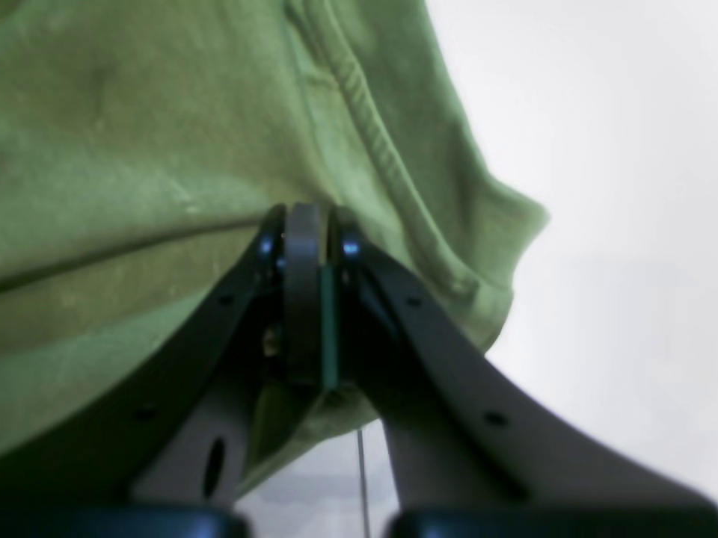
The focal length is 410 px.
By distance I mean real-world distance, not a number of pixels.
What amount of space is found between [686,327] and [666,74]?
7.8 cm

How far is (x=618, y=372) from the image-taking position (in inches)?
5.49

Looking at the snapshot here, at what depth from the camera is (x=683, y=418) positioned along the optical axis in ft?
0.487

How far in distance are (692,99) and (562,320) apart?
0.246 ft

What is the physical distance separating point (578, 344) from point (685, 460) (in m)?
0.065

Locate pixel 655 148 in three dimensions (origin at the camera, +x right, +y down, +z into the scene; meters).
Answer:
(0.087, -0.036, 0.130)

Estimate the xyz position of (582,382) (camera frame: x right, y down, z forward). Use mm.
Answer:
(70, 36, 138)

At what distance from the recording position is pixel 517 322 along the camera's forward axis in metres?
0.129

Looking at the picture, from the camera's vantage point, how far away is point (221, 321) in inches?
2.92

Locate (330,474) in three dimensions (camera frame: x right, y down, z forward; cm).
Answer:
(-0.9, 6.4, 12.6)

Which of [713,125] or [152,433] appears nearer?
[152,433]

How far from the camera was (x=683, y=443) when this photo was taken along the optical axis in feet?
0.495

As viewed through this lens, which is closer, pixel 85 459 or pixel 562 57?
pixel 85 459

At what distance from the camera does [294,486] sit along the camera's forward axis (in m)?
0.124

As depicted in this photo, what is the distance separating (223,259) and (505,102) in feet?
0.299

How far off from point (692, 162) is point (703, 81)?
0.023m

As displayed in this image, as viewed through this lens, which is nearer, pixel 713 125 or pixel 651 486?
pixel 651 486

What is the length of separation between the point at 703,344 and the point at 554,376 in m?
0.053

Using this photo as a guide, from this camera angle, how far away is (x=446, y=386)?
0.203ft

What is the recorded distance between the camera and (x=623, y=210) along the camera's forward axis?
0.428 feet

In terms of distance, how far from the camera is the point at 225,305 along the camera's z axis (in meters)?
0.079
